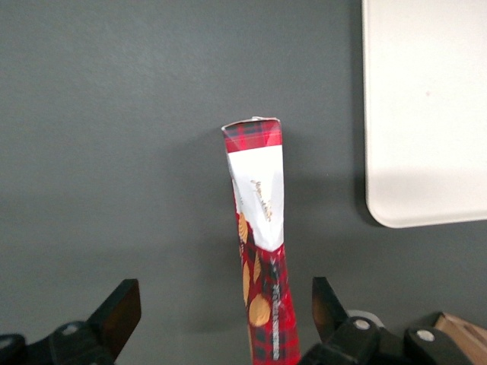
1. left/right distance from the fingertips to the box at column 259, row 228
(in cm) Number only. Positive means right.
+2.2
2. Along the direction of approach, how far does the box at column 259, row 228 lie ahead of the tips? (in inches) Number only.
1.9
